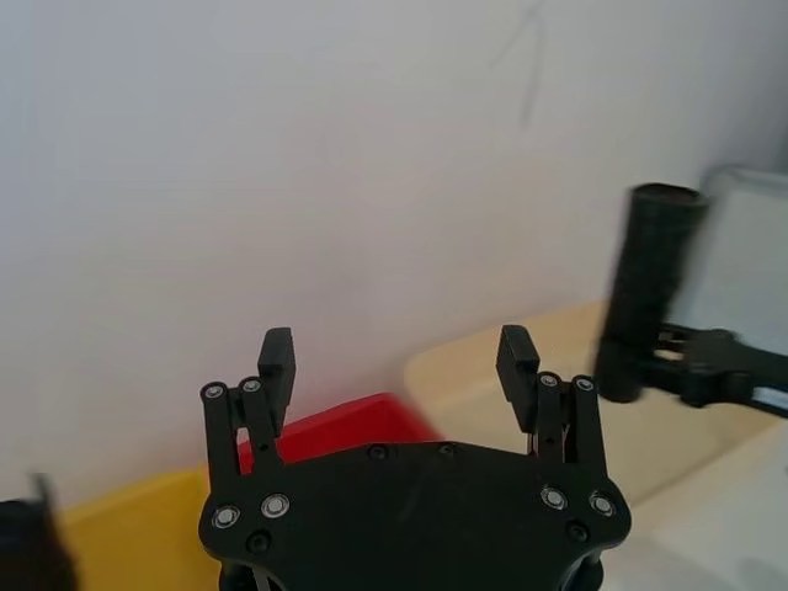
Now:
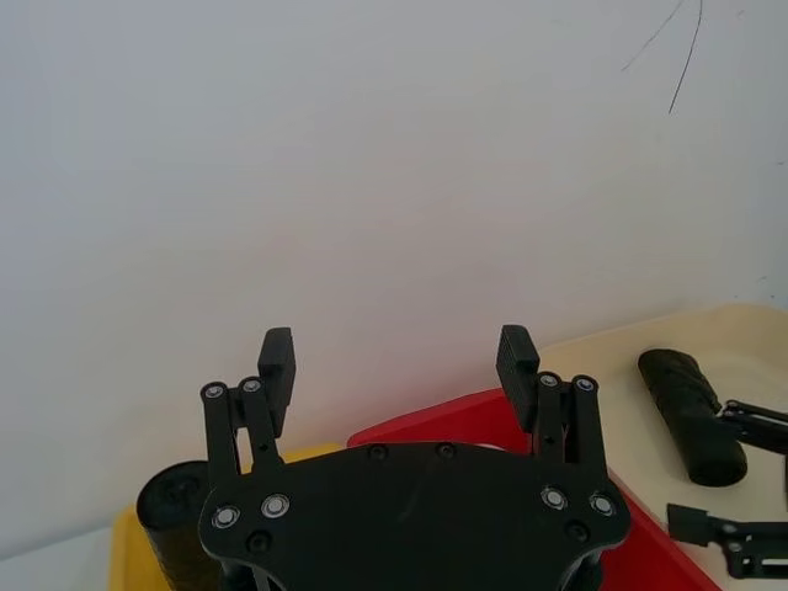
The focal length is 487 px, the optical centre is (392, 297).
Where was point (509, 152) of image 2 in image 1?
[317, 174]
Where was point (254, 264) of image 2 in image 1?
[31, 293]
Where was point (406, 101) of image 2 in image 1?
[199, 122]
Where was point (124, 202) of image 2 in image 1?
out of view
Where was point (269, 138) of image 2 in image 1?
[34, 156]
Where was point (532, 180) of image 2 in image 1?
[345, 202]
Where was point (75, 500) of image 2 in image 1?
out of view
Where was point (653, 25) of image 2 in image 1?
[446, 61]
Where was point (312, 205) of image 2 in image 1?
[98, 228]
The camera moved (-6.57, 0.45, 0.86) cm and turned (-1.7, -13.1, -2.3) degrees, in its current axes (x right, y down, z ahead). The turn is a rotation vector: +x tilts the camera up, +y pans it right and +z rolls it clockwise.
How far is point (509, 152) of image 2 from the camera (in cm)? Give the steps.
Match in image 1: (317, 174)
Lens distortion: small
With the camera's turn undone = (317, 174) rotated by (1.7, 13.1, 2.3) degrees = (434, 159)
Disparity in x = 434 - 509 = -75 px
Pixels from centre = 434 - 392 = 42 px
Depth = (focal length * move right - pixels from centre * move ahead) / disparity = (487 * (-6.57) - 42 * 0.86) / (-75) = (-3199.59 - 36.12) / (-75) = -3235.71 / (-75) = 43.1 cm
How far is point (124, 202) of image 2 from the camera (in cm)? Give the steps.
Match in image 1: out of view, so can't triangulate
Depth: about 33.6 cm
